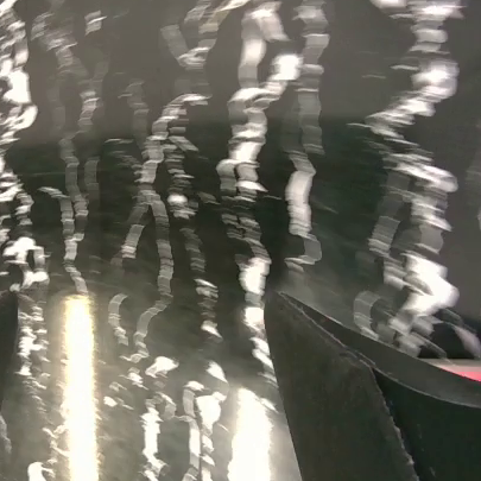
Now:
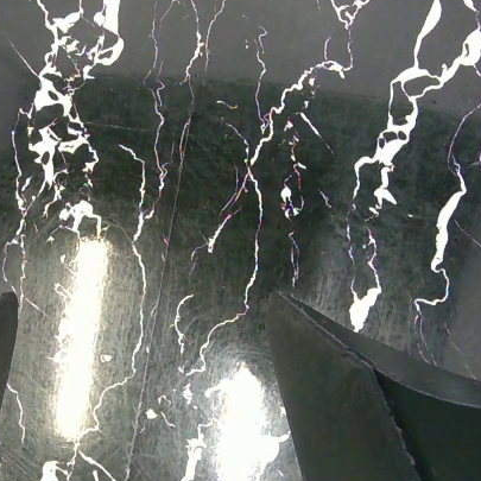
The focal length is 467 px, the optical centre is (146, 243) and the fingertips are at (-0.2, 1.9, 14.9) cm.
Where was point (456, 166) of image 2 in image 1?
[297, 154]
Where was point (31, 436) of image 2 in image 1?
[16, 446]
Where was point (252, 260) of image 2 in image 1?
[163, 257]
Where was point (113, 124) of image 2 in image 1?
[37, 172]
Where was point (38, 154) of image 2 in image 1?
out of view
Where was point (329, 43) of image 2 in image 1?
[179, 81]
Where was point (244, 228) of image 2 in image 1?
[154, 234]
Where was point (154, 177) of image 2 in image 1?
[78, 207]
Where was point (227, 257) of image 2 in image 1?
[146, 259]
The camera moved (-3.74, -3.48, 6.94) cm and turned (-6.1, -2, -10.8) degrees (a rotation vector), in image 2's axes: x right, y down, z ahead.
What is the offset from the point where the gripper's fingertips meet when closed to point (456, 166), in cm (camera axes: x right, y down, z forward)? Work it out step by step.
Same point in image 1: (297, 154)
Lens distortion: small
Without the rotation = (297, 154) rotated by (6.1, 2, 10.8) degrees = (338, 133)
Parallax in x = 338 - 456 = -118 px
Pixels from centre = 338 - 146 = 192 px
Depth = (focal length * move right - pixels from centre * move ahead) / parallax = (467 * (-3.74) - 192 * 6.94) / (-118) = (-1746.58 - 1332.48) / (-118) = -3079.06 / (-118) = 26.1 cm
Right of the camera ≈ 17.6 cm
Down from the camera ≈ -4.4 cm
Offset = (right, down, depth) - fingertips = (17.6, -4.4, 26.1) - (-0.2, 1.9, 14.9) = (17.8, -6.3, 11.2) cm
Between the fingers? no
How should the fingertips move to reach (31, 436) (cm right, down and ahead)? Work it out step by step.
Same point in image 1: (16, 446)
Lens distortion: small
Without the rotation = (16, 446) rotated by (6.1, 2, 10.8) degrees = (8, 363)
Parallax in y = 363 - 436 = -73 px
Pixels from centre = 363 - 243 = 120 px
Depth = (focal length * move down - pixels from centre * move ahead) / parallax = (467 * (-3.48) - 120 * 6.94) / (-73) = (-1625.16 - 832.8) / (-73) = -2457.96 / (-73) = 33.7 cm
Right of the camera = (x - centre x) * depth / focal length = (31 - 146) * 33.7 / 467 = -8.3 cm
Down from the camera = (y - centre y) * depth / focal length = (436 - 243) * 33.7 / 467 = 13.9 cm
Offset = (right, down, depth) - fingertips = (-8.3, 13.9, 33.7) - (-0.2, 1.9, 14.9) = (-8.1, 12.0, 18.8) cm
Between the fingers? no
